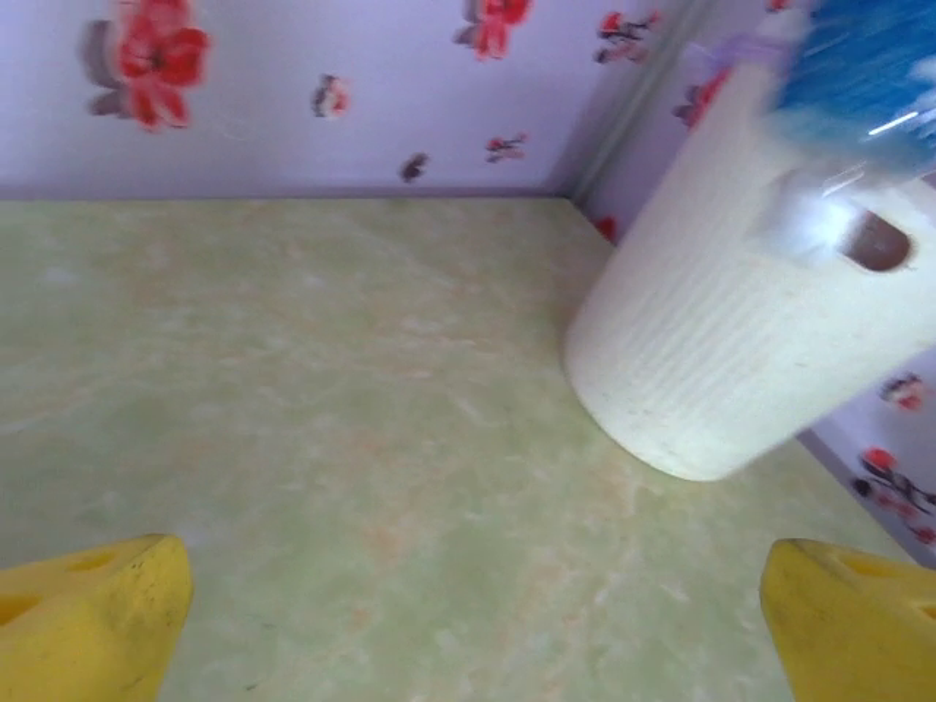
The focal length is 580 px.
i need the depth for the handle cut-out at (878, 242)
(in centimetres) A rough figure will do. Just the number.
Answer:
34
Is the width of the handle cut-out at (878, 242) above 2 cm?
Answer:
Yes
